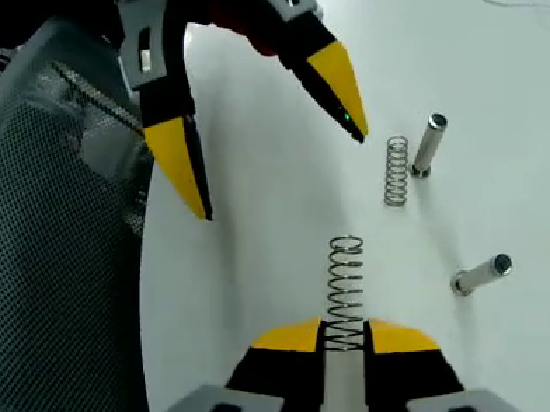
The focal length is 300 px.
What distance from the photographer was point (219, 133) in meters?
0.257

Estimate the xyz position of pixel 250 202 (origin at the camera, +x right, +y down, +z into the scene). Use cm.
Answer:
(-1.9, -0.2, 22.2)

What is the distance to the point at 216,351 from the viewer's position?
0.184 meters

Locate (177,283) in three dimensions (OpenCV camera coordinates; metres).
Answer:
(-0.075, 0.058, 0.210)

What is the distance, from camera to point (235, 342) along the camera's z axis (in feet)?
0.603

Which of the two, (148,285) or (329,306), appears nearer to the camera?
(329,306)

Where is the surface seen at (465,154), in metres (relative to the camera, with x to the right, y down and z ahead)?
(0.149, -0.040, 0.196)

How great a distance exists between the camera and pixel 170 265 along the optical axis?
21.7 centimetres

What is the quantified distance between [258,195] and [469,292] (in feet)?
0.536

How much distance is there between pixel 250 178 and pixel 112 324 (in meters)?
0.175

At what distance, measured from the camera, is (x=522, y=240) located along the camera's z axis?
15.9 cm

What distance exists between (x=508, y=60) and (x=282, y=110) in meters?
0.264

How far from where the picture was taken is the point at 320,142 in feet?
0.753

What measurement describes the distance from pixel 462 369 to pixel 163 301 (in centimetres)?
21.2

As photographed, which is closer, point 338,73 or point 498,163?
point 338,73

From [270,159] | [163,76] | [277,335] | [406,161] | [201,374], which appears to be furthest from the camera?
[270,159]

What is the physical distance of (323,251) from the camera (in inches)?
7.67

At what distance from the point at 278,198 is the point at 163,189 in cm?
10.5

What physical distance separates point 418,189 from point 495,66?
191 mm

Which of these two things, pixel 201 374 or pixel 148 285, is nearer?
pixel 201 374

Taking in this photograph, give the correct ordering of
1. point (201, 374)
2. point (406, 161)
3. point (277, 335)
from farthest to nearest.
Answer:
point (406, 161) → point (201, 374) → point (277, 335)

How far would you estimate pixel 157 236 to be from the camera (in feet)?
0.755

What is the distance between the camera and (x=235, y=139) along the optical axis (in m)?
0.250
